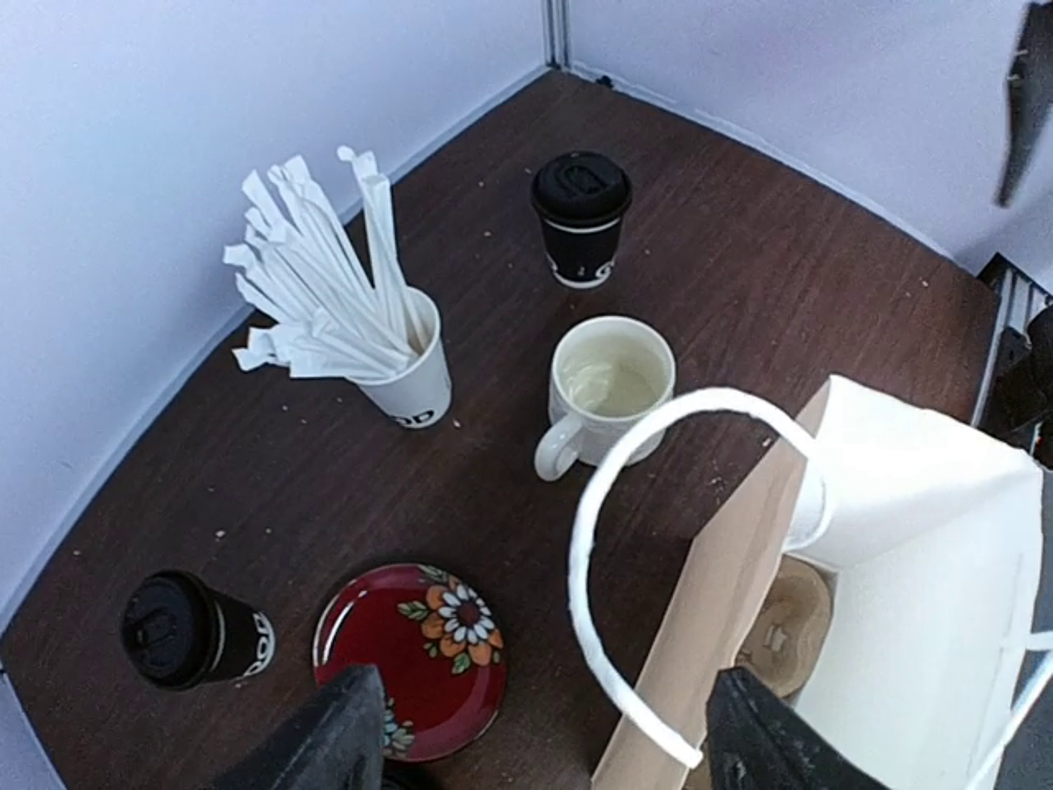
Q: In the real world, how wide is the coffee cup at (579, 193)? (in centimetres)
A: about 6.6 centimetres
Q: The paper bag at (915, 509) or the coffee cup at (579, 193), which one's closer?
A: the paper bag
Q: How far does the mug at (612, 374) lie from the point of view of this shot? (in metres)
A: about 0.482 metres
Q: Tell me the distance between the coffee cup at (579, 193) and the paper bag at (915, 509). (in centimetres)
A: about 34.2 centimetres
